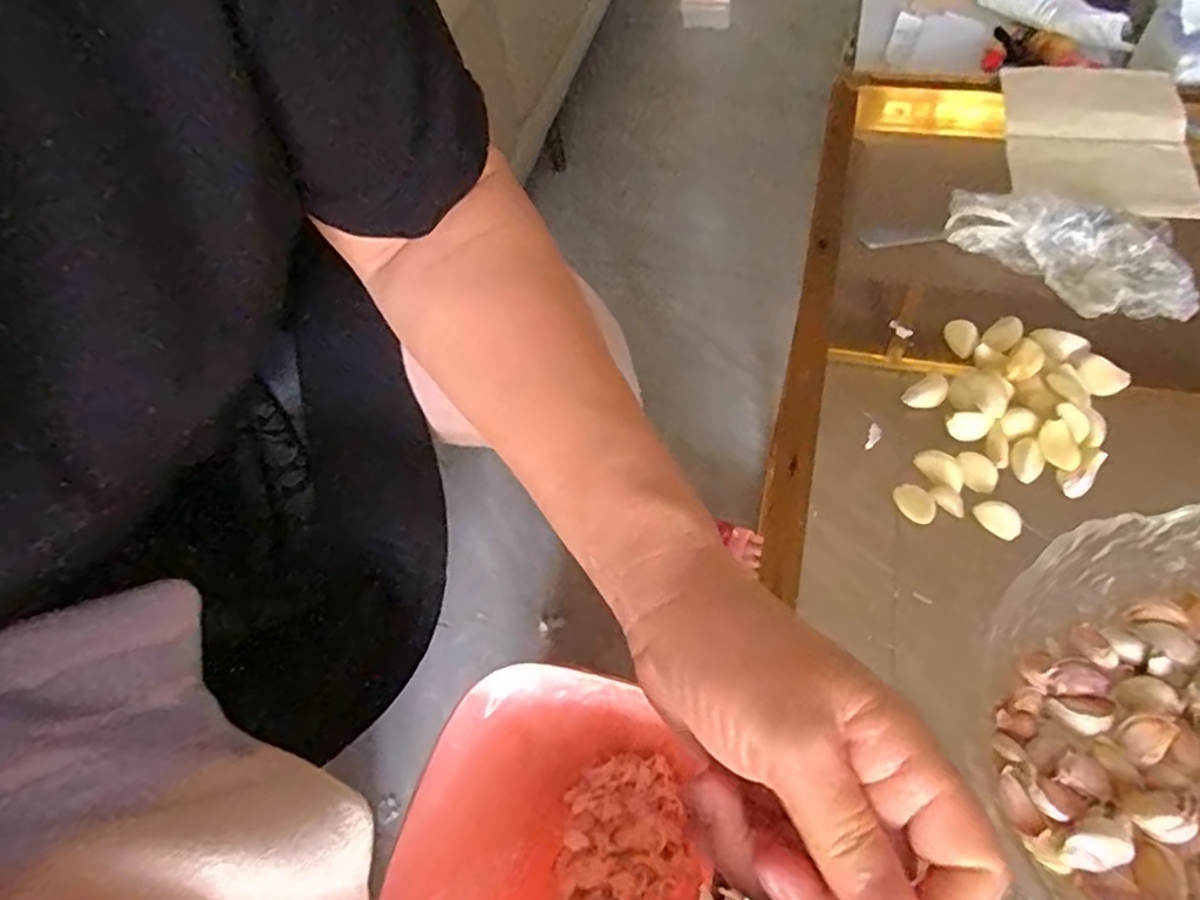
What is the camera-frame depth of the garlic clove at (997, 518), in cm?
34.7
